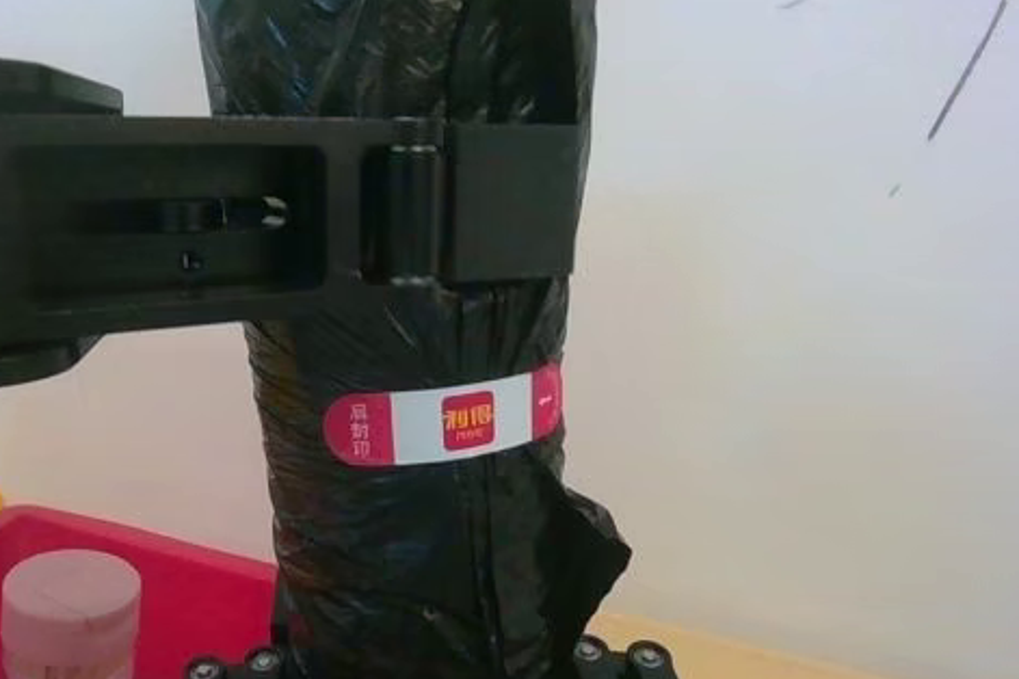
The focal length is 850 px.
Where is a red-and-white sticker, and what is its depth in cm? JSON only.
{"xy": [422, 427], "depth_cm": 10.7}
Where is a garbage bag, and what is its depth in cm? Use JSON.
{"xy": [442, 584], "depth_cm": 11.9}
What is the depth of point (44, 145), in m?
0.078
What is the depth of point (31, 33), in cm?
43.2
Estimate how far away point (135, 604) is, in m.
0.323
